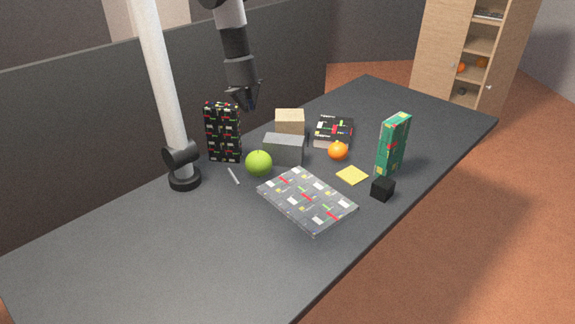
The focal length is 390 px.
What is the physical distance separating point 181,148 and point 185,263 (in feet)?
1.022

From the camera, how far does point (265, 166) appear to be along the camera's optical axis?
1116 millimetres

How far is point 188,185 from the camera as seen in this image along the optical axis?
1.084 metres

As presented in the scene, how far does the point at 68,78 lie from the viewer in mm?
1078

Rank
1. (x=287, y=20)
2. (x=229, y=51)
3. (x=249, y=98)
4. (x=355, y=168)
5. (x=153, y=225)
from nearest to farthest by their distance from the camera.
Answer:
1. (x=229, y=51)
2. (x=249, y=98)
3. (x=153, y=225)
4. (x=355, y=168)
5. (x=287, y=20)

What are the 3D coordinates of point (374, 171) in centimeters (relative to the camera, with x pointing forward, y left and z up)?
(115.7, -26.0, -2.8)

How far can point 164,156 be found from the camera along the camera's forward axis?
106.0 cm

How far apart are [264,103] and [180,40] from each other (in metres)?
0.526

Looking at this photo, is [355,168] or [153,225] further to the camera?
[355,168]

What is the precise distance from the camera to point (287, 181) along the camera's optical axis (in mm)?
1116

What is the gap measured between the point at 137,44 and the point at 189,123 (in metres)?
0.359

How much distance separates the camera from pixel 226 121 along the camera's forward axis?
1.127 metres

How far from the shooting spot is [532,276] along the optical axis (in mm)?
1630

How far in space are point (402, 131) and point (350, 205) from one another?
0.850 ft

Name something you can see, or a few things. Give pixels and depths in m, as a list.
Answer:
- book (333, 131): 1.310 m
- block (284, 149): 1.160 m
- tile (351, 175): 1.156 m

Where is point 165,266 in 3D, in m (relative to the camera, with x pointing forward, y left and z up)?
(0.885, 0.278, -0.238)

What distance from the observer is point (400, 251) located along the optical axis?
173.3 cm

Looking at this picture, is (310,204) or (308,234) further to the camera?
(310,204)
